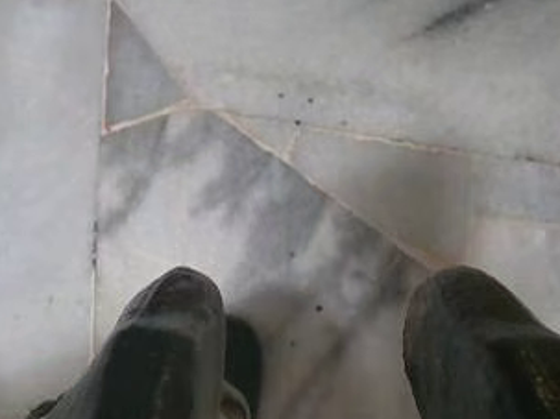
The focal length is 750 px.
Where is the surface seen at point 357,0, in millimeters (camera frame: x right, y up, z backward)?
(64, 175, -645)

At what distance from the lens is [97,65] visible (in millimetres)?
642

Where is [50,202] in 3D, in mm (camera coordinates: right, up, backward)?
(-195, 6, -633)

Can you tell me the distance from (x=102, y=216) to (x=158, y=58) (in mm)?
143

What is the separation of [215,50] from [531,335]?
0.591 m

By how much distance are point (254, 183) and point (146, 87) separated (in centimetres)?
12.2

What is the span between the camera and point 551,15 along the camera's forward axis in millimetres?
644

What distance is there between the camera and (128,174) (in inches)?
25.00

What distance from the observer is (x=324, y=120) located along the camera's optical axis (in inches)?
25.13

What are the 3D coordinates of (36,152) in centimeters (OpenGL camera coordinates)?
(-20.9, 4.9, -63.7)

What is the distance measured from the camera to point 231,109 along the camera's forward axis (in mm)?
639

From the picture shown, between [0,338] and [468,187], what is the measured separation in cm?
41.4

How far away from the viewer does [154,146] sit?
0.637 metres

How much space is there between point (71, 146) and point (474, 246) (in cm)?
34.9

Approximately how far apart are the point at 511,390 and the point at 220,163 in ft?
1.887

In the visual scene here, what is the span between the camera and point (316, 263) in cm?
63.1

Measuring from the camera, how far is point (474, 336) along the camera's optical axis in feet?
0.256

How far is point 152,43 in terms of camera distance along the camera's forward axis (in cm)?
64.3
